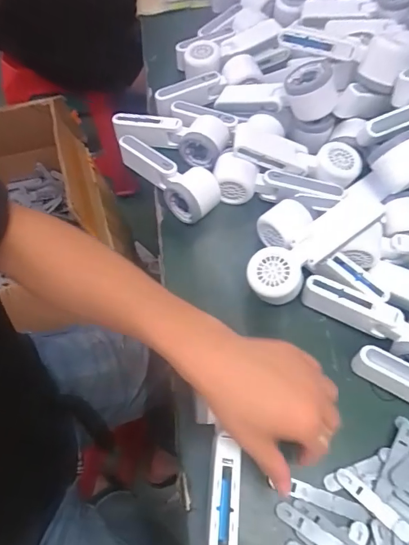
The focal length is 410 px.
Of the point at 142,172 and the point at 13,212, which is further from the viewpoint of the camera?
the point at 142,172

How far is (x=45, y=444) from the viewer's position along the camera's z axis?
46.7 cm

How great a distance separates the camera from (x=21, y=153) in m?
0.894

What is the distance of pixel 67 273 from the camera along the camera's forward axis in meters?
0.352

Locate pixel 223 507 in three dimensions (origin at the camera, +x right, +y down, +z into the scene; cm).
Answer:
(1.6, 20.9, 36.2)

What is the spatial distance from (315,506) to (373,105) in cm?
47.5

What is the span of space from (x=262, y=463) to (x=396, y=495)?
151mm

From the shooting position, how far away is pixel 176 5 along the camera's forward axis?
755 millimetres

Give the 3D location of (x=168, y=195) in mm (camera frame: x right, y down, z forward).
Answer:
(-50, -102, 535)

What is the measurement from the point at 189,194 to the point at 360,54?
0.923 ft

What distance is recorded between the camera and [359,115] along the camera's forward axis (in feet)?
1.834

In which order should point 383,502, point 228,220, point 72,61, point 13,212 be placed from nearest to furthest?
1. point 13,212
2. point 383,502
3. point 228,220
4. point 72,61

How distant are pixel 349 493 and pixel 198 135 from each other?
0.446 meters

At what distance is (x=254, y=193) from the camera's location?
551 millimetres

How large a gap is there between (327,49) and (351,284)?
0.304 metres

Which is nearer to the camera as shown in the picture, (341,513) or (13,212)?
(13,212)

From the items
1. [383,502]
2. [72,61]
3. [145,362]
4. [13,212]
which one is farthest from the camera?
[72,61]

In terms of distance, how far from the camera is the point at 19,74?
1.050 metres

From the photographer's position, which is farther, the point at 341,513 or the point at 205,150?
the point at 205,150

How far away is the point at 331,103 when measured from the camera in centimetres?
54.1

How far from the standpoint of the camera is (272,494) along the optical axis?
39.9cm

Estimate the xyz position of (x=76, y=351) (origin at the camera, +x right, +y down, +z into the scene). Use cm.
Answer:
(-19.3, 11.9, 59.6)

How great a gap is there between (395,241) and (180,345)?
1.018ft
